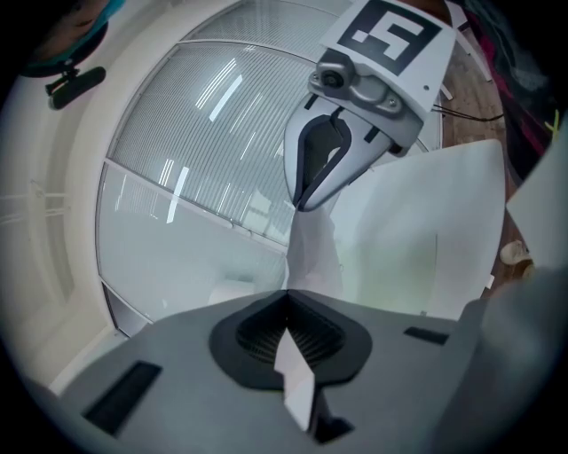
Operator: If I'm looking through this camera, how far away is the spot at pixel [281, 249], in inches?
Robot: 25.2
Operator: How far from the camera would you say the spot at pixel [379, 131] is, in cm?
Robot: 8.1
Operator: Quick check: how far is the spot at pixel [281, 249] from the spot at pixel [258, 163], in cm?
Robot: 41.3
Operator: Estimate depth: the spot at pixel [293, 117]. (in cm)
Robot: 11.1
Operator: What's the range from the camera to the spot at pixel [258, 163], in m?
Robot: 0.555
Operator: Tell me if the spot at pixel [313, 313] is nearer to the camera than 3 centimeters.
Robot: No.
